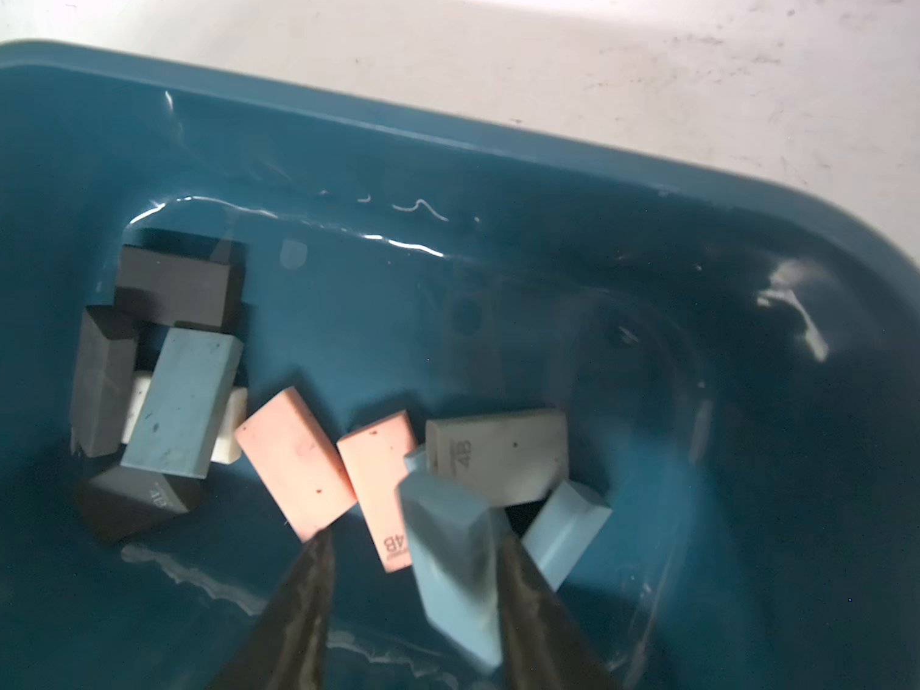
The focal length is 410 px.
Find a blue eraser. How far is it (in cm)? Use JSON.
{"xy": [175, 435], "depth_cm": 13.0}
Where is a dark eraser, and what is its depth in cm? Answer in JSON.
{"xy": [170, 290], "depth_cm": 14.7}
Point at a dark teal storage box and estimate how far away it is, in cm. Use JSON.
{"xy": [755, 361], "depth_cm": 10.8}
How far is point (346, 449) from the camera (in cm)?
13.8
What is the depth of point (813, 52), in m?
0.130
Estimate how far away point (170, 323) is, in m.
0.146
